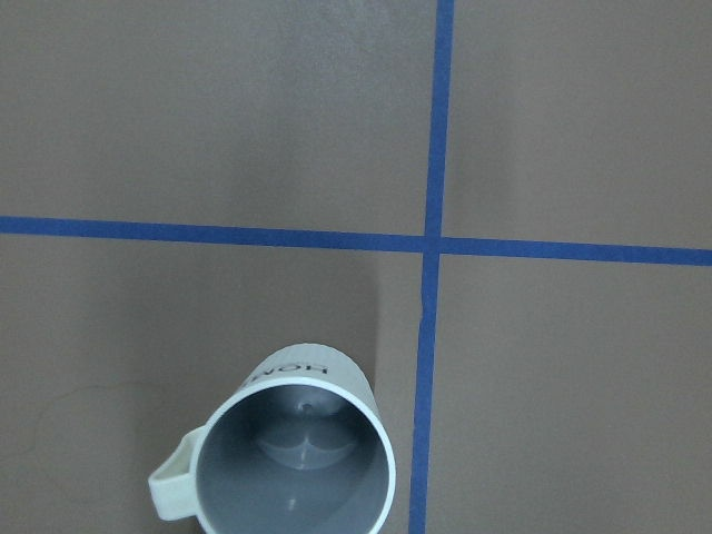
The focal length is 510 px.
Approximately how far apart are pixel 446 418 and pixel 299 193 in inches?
6.34

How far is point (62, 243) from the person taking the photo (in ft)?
0.985

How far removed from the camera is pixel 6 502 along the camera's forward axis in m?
0.304

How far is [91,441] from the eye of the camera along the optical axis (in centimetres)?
30.4

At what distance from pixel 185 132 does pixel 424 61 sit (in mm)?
146

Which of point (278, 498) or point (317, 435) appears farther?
point (317, 435)

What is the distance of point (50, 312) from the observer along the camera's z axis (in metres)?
0.301

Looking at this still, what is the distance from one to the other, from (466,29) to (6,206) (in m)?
0.289

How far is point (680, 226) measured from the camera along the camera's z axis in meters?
0.310

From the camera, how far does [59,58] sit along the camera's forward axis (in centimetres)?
29.7

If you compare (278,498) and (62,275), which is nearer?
(278,498)

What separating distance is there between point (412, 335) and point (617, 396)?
131 mm

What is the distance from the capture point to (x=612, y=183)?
308mm

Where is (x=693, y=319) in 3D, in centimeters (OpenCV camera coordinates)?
(20.4, 3.3, 31.2)

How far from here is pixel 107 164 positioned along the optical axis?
30.0 centimetres

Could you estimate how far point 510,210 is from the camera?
1.006 ft

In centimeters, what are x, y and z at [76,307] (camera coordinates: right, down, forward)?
(-16.5, 2.5, 30.2)

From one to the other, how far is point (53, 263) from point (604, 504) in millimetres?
361

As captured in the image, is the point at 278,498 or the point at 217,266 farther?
the point at 217,266

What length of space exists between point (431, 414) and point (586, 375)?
0.319 feet

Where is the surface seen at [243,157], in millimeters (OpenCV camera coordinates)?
(-67, -63, 302)
